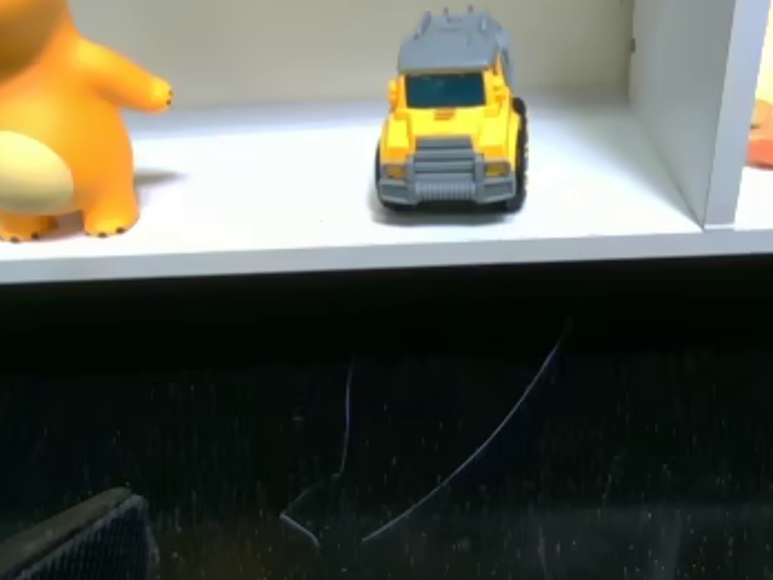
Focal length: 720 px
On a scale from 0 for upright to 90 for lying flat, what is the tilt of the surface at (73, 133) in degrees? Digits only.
18
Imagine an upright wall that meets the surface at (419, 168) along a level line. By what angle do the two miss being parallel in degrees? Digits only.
7
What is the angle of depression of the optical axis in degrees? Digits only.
32
